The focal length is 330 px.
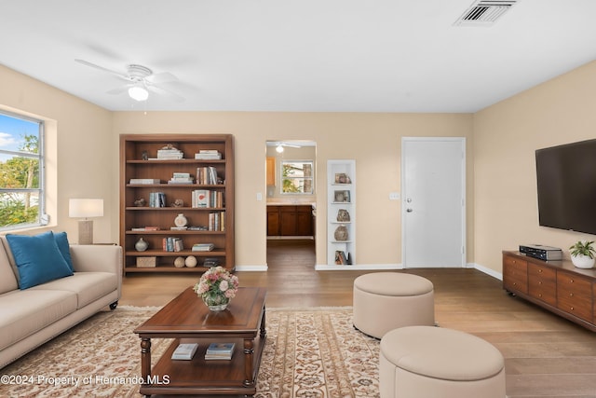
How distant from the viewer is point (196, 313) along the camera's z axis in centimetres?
223

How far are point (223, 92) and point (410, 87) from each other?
238 centimetres

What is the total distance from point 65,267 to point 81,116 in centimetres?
241

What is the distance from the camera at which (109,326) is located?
3064 mm

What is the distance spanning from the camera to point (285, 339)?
279cm

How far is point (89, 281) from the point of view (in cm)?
310

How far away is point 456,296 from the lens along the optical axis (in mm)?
3912

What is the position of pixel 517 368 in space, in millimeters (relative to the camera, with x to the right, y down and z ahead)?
(1557, 1203, 2322)

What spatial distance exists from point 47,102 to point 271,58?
286 centimetres

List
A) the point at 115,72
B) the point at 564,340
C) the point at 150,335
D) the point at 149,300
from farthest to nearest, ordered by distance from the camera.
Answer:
the point at 149,300 > the point at 115,72 > the point at 564,340 > the point at 150,335

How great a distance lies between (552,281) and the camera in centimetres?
321

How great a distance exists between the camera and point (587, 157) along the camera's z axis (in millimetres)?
3092

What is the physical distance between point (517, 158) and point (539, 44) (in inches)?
71.3

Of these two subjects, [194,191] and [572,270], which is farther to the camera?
[194,191]

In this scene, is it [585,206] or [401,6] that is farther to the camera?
[585,206]

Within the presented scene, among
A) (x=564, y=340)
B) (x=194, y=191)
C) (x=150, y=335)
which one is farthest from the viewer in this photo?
(x=194, y=191)

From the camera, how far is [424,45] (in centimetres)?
295

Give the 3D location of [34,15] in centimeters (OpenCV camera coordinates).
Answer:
(-197, -137, 245)

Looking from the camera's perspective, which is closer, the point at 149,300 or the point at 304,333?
the point at 304,333

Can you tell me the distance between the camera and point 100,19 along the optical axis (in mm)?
2492

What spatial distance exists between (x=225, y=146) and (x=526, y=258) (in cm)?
419

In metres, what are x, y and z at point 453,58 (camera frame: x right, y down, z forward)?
(1.53, -1.39, 3.23)

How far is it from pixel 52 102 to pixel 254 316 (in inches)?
151
